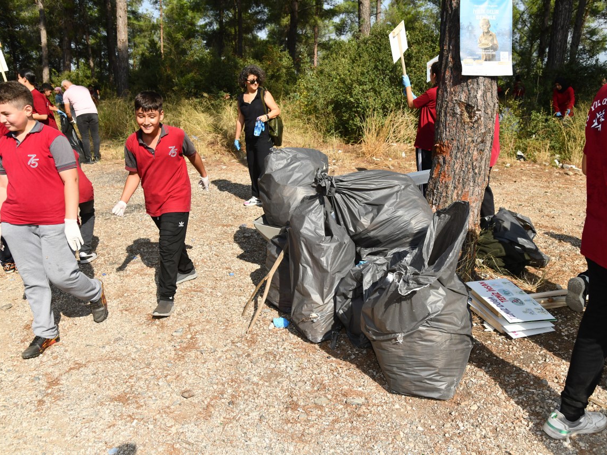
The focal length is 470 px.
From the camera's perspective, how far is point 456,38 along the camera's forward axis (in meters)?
3.43

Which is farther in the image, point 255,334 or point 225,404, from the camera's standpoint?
point 255,334

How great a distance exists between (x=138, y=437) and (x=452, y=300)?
172 centimetres

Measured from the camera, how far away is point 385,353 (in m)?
2.49

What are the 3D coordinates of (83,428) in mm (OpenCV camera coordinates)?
(-1113, 1020, 2385)

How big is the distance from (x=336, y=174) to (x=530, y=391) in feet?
16.2

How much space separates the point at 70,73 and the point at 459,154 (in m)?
23.7

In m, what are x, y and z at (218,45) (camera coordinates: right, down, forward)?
(-5.21, -11.14, 28.62)

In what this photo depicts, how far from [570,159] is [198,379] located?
7390mm

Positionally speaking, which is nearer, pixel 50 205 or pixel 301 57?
pixel 50 205

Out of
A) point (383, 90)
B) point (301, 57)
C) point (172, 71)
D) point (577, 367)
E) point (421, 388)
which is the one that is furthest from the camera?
point (301, 57)

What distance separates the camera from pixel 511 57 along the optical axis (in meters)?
3.42

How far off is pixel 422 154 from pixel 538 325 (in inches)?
91.3

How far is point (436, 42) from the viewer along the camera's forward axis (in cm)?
930

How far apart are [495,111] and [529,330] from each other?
1647 mm

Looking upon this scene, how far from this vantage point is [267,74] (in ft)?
46.9

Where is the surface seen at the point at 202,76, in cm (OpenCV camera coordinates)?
(-318, -474, 1473)

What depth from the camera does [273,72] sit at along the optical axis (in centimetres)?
1448

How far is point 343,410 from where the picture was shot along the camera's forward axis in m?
2.45

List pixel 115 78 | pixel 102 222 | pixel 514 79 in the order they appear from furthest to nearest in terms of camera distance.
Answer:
pixel 115 78, pixel 514 79, pixel 102 222

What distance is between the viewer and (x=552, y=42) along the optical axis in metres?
12.0

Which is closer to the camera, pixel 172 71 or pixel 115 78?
pixel 172 71

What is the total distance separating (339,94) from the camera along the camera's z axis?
30.3ft
